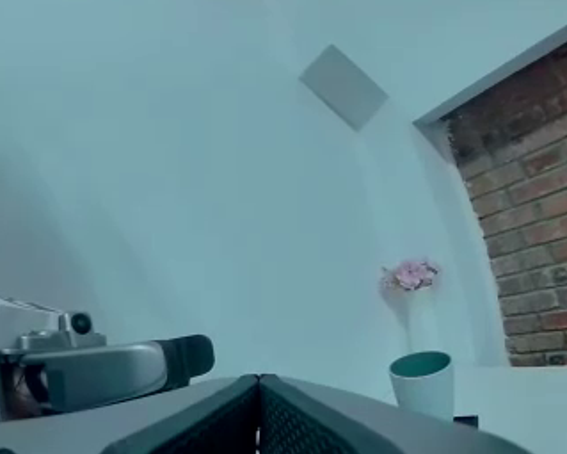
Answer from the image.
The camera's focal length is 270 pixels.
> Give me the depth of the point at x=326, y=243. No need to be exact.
The point at x=326, y=243 sits about 0.59 m away.
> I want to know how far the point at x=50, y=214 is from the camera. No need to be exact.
I'd estimate 0.33 m.
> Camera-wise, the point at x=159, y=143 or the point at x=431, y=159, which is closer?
the point at x=159, y=143
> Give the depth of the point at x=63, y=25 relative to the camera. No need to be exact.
I'd say 0.40 m.
